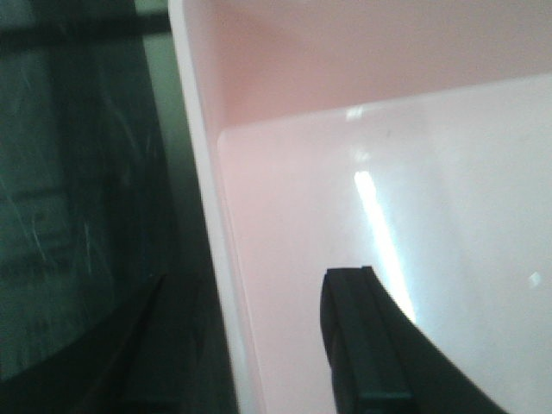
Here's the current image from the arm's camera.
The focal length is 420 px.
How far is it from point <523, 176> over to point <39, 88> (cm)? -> Approximately 26.5 cm.
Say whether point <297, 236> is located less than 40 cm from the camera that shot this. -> Yes.
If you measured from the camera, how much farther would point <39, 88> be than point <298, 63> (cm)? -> Approximately 4.0 cm.
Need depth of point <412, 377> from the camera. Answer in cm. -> Approximately 7.1 cm.
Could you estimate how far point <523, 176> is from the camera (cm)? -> Approximately 22.9 cm.
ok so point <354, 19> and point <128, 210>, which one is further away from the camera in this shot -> Point <128, 210>.
